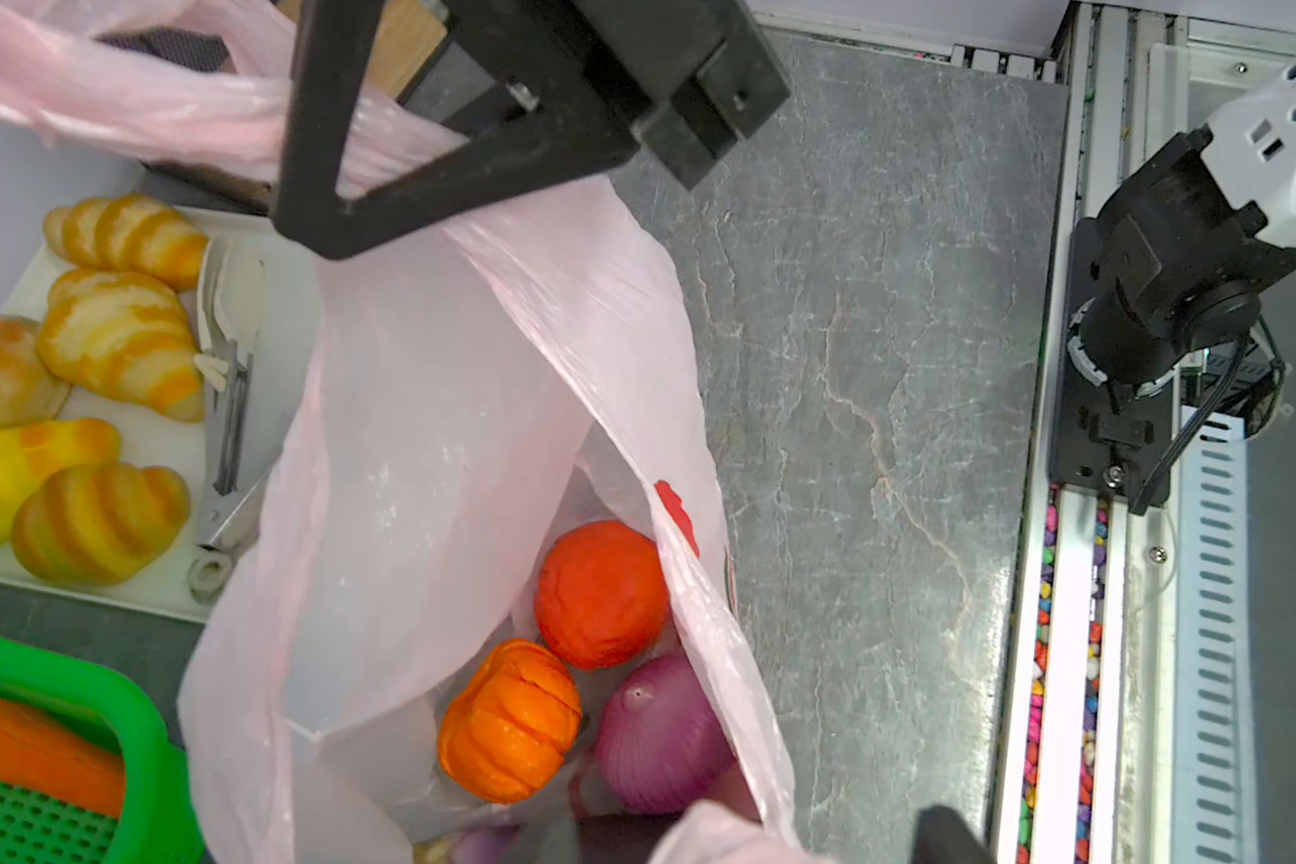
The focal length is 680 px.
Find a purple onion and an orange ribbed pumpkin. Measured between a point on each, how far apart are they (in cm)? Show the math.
Purple onion: at (662, 736), depth: about 32.9 cm
Orange ribbed pumpkin: at (511, 721), depth: about 34.2 cm
Offset in the image plane: about 7.7 cm
Depth offset = 34.2 - 32.9 = 1.3 cm
Straight-line distance = sqrt(offset in the image plane^2 + depth offset^2) = sqrt(7.7^2 + 1.3^2) = 7.8 cm
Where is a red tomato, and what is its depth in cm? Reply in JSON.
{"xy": [601, 593], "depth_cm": 36.0}
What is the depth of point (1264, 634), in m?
0.394
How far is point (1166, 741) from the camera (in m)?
0.378
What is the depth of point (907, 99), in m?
0.547
